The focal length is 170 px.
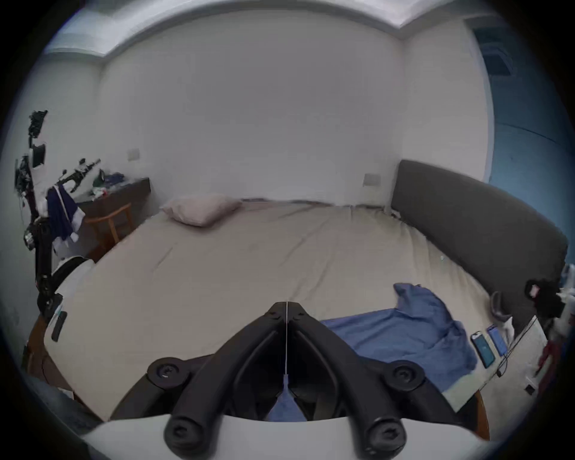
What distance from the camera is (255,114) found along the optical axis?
1.051m

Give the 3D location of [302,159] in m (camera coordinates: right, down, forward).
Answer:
(0.113, -0.546, 1.230)

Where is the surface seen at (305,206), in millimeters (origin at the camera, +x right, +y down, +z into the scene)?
(139, -189, 1295)

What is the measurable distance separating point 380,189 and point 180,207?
5.149 ft

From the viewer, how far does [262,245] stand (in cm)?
76.4

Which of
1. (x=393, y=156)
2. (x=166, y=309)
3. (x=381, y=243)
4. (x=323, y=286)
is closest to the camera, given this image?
(x=166, y=309)

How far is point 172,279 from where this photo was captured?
509mm

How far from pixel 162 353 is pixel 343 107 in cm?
165.2

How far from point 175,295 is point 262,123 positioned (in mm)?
1196

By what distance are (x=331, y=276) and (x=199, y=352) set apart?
0.491m

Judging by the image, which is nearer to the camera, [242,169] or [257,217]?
[257,217]

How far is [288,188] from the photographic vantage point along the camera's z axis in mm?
1332

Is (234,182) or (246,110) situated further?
(234,182)

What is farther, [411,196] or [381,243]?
[411,196]

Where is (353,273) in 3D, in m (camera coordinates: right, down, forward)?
(0.255, 0.166, 0.618)

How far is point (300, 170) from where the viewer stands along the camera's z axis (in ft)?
4.167

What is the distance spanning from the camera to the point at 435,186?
85.2 cm

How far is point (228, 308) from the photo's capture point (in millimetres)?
442

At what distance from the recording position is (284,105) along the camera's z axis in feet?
3.385

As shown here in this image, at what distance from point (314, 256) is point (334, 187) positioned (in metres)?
0.832

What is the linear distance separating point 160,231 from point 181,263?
0.394m

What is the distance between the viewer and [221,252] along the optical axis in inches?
27.27

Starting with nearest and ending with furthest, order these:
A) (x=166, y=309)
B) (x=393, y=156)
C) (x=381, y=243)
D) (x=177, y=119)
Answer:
(x=166, y=309) → (x=381, y=243) → (x=177, y=119) → (x=393, y=156)
